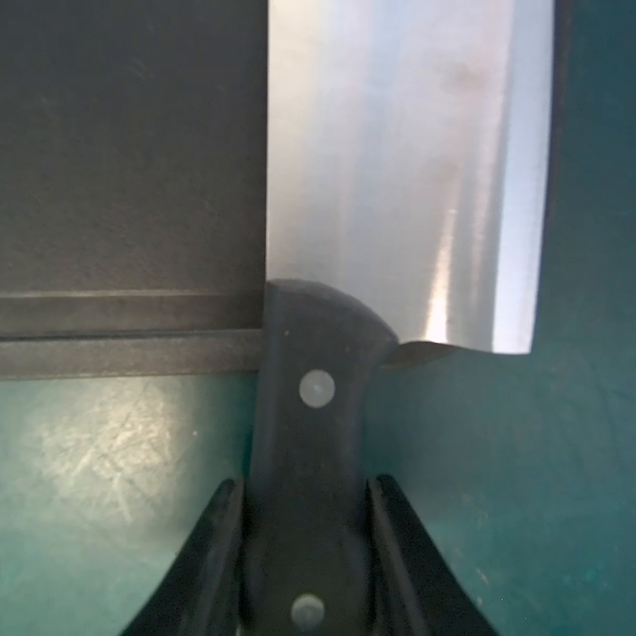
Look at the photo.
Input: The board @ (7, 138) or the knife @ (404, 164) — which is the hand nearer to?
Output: the knife
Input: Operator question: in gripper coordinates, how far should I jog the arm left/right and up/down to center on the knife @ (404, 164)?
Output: right by 0.023 m / up by 0.079 m
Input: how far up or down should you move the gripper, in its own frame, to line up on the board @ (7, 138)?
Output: up by 0.084 m
